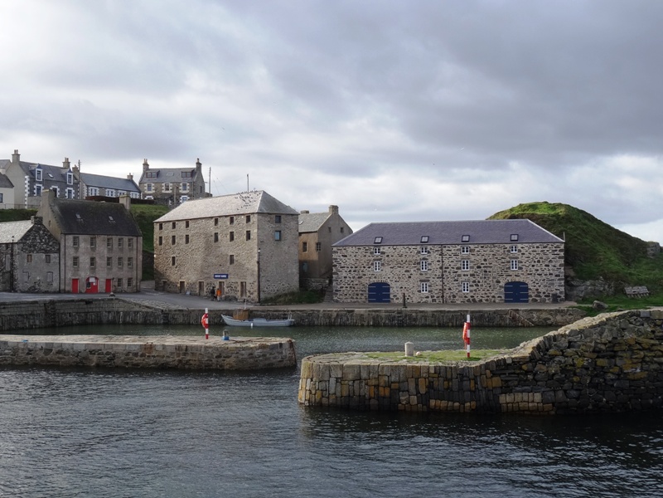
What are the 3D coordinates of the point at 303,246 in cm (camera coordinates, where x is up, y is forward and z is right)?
(26, 6444, -249)

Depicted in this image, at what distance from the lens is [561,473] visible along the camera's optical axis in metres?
15.3

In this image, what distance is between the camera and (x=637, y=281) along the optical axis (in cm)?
5569

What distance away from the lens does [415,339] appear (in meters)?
39.0

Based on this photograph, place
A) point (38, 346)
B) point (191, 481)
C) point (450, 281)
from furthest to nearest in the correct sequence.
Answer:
point (450, 281) > point (38, 346) > point (191, 481)

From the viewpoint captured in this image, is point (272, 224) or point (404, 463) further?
point (272, 224)

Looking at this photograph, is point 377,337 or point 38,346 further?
point 377,337

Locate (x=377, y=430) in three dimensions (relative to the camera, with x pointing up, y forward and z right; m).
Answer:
(-4.61, 18.31, 1.17)

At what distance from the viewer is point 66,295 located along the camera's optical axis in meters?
55.0

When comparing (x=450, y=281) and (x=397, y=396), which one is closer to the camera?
(x=397, y=396)

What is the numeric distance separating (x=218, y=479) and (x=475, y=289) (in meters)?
40.6

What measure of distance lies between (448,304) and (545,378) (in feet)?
112

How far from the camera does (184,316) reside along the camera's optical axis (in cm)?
4966

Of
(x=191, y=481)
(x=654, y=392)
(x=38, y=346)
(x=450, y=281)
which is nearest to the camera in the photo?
(x=191, y=481)

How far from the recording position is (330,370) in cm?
2050

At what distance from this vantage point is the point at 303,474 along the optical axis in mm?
15445

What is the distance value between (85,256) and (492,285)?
33276 millimetres

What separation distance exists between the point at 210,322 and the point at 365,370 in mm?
31056

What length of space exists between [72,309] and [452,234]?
28.2m

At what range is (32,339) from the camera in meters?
31.6

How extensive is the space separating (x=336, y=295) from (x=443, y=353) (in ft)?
115

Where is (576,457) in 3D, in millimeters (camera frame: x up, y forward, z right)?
(-4704, 16234, 5527)

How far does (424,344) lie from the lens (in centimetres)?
3575
